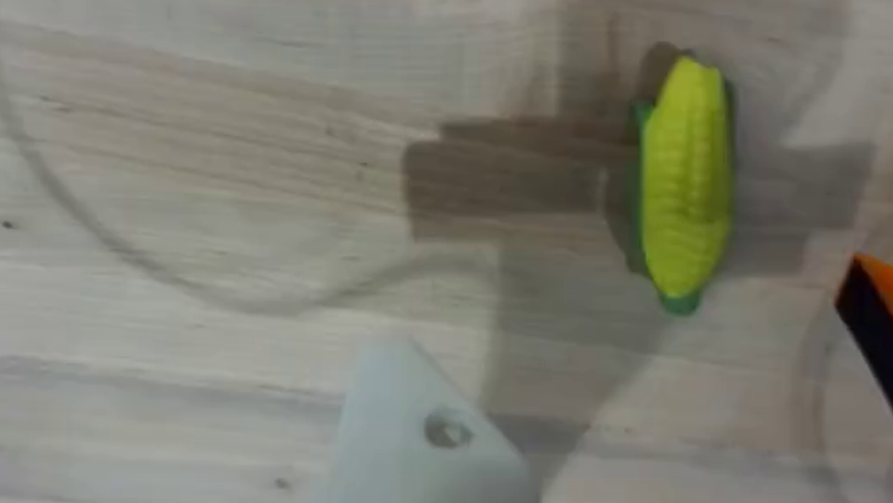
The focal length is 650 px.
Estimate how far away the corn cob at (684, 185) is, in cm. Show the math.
True size ≈ 3.1 cm
Edges: (640, 184), (733, 188)
Size in pixels = √((733 - 640)² + (188 - 184)²) = 93 px
Distance from the camera = focal length × true size / size in pixels = 650 × 3.1 / 93 = 21.7 cm
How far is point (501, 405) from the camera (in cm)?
28.2
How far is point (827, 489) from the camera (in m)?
0.315
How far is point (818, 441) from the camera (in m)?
0.304
